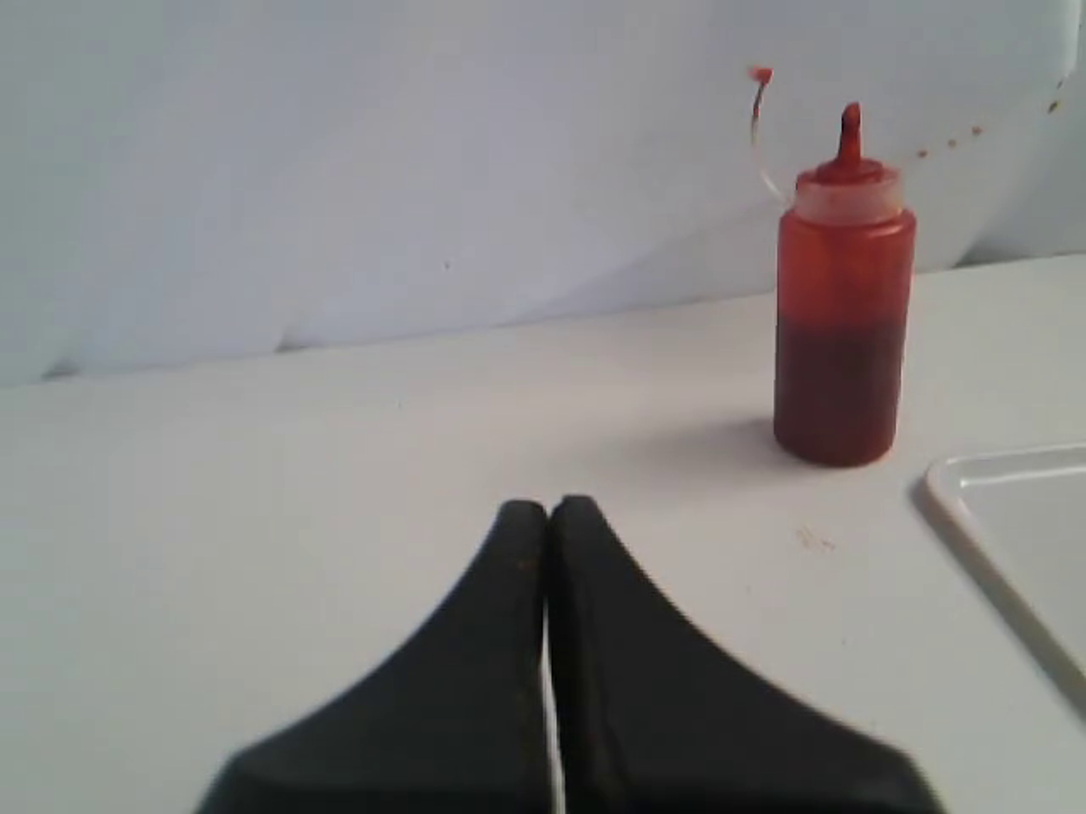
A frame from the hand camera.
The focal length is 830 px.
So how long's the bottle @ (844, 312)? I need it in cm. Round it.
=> 20 centimetres
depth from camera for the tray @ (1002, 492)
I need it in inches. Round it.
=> 18 inches
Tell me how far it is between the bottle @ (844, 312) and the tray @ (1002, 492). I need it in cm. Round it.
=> 13 centimetres
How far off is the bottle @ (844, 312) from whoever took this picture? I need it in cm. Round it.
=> 45 centimetres
